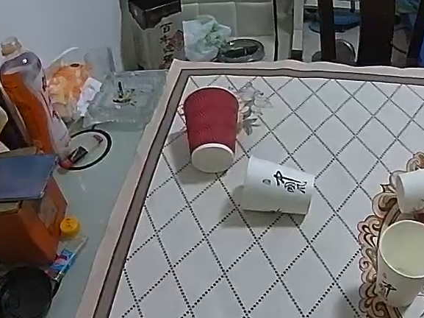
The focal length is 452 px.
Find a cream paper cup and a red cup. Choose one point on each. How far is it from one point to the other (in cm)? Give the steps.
Cream paper cup: at (408, 261), depth ~ 46.6 cm
Red cup: at (212, 130), depth ~ 64.6 cm
Difference across the image ~ 28.0 cm
Depth difference = 64.6 - 46.6 = 18.0 cm
Straight-line distance = sqrt(difference across the image**2 + depth difference**2) = sqrt(28.0**2 + 18.0**2) = 33.3 cm
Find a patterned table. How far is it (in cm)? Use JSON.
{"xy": [229, 294], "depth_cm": 54.2}
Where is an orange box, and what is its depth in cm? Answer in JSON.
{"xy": [9, 212], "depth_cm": 50.4}
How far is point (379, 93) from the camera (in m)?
0.77
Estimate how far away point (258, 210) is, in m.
0.62
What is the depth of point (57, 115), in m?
0.69
